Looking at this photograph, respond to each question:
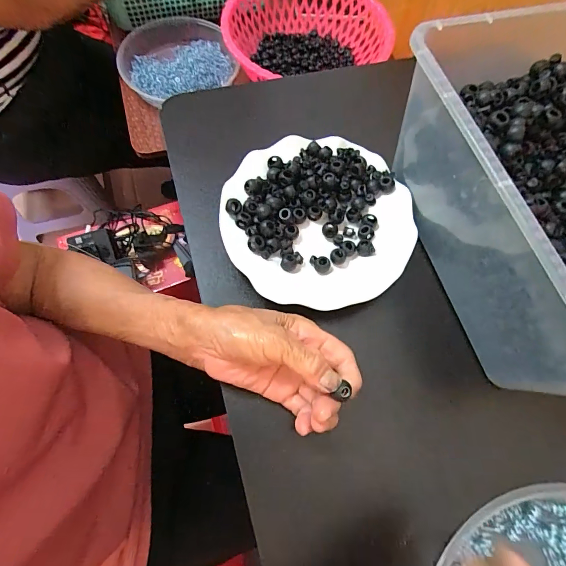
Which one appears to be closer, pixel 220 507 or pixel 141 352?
pixel 141 352

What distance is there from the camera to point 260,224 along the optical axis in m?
0.332

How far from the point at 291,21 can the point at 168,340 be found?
0.809 metres

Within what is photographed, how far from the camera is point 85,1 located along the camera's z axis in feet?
2.334

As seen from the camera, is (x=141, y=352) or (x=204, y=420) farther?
(x=204, y=420)

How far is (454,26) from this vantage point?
27.5 centimetres

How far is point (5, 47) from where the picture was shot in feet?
2.139

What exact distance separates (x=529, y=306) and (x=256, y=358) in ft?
0.612

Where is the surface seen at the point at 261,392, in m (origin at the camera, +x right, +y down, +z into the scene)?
(-0.017, 0.088, 0.287)

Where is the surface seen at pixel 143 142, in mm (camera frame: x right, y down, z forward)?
(-259, -260, 665)

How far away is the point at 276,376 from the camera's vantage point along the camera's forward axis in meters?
0.286

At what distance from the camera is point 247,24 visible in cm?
74.2

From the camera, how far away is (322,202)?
0.357 metres

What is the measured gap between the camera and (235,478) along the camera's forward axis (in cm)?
53.1

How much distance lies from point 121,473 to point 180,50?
805mm

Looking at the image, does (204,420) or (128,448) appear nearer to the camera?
(128,448)

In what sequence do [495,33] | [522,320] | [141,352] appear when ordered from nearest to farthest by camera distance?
[522,320] < [495,33] < [141,352]

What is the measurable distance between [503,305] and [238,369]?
204mm

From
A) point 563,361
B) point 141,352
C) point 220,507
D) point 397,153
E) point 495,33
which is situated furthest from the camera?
point 220,507

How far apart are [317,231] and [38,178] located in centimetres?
84.4

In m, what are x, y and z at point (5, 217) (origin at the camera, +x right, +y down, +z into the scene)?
(-0.228, -0.053, 0.293)

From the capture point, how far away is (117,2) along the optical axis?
0.721 metres

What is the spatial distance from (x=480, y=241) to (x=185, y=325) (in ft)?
0.898
